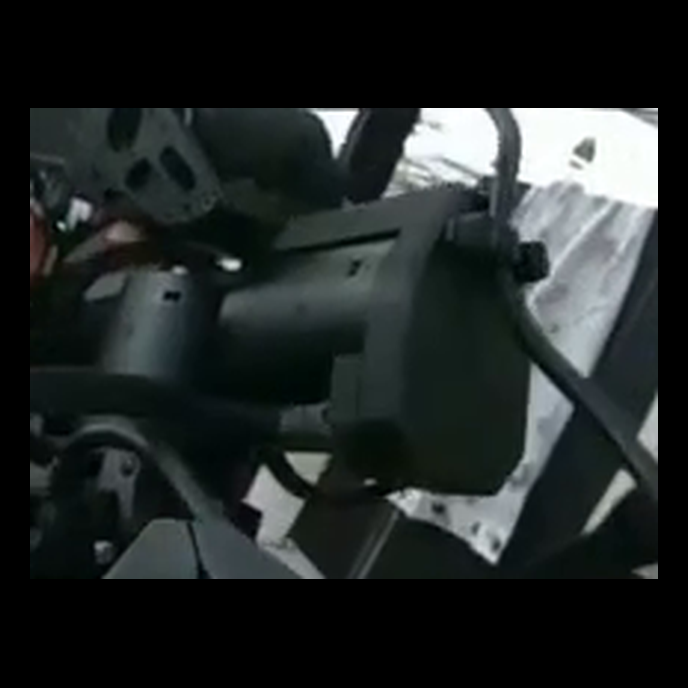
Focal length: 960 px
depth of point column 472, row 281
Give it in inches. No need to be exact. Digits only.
10
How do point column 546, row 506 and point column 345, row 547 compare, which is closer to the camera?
point column 546, row 506
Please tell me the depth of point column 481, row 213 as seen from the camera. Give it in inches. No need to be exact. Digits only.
10
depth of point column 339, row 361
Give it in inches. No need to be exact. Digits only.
9
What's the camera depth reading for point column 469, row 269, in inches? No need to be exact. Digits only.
10
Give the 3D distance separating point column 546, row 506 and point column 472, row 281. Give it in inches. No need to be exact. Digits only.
116
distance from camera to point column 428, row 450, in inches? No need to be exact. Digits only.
9
